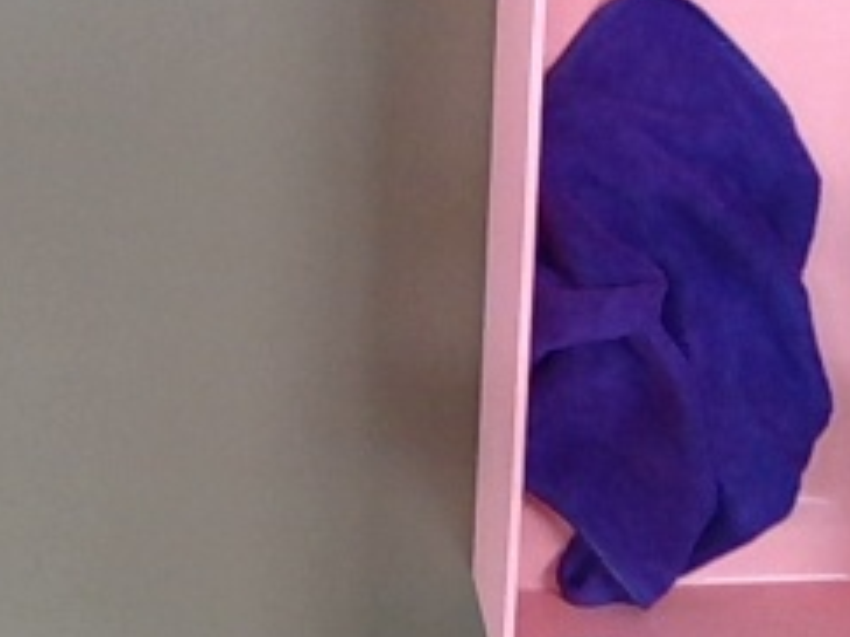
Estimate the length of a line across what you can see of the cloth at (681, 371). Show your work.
True span ≈ 25.1 cm
Opposite edges: (671, 587), (699, 10)
Apparent span = √((699 − 671)² + (587 − 10)²) = 578 px
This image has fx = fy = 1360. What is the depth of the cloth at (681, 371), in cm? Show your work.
Distance = focal length × true span / apparent span = 1360 × 25.1 / 578 = 59.1 cm
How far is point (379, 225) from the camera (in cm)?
59.0
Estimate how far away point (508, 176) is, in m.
0.539
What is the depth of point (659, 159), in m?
0.566
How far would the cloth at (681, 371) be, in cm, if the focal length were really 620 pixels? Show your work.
Distance = focal length × true span / apparent span = 620 × 25.1 / 578 = 26.9 cm
